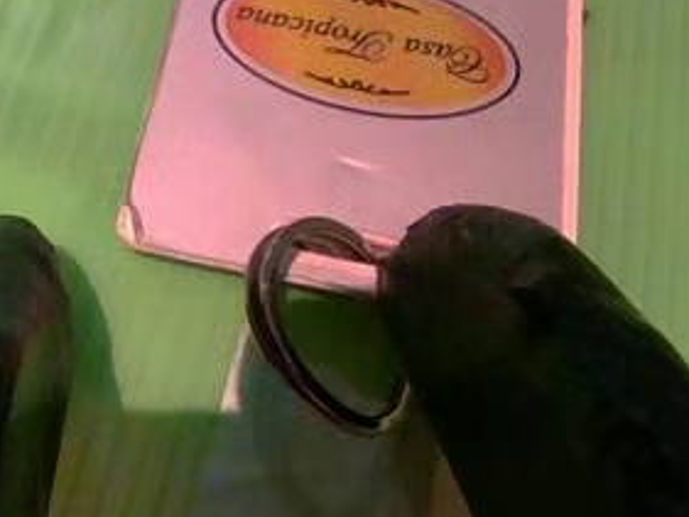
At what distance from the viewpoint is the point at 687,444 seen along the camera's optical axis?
0.070 m

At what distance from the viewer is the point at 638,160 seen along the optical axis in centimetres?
13.2

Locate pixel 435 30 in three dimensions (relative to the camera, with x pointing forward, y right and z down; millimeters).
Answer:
(123, 11, -28)

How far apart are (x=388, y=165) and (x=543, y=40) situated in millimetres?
28

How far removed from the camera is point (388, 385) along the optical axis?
117 mm

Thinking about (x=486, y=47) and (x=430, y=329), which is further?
(x=486, y=47)

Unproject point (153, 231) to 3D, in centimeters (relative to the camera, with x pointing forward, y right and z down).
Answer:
(10.6, -2.1, -0.3)

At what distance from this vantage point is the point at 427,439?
0.377 ft

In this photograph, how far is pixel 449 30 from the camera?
123mm

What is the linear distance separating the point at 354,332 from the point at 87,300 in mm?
31

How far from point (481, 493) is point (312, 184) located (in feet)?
0.126

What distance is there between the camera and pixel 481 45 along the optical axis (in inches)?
4.85

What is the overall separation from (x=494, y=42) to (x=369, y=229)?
2.9 cm

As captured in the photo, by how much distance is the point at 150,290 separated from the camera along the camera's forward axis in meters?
0.110

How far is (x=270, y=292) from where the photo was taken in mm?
111

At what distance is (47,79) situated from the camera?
0.121 m

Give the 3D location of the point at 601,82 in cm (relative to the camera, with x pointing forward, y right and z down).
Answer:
(13.5, 3.3, -2.3)

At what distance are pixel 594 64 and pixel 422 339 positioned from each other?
5.4 centimetres
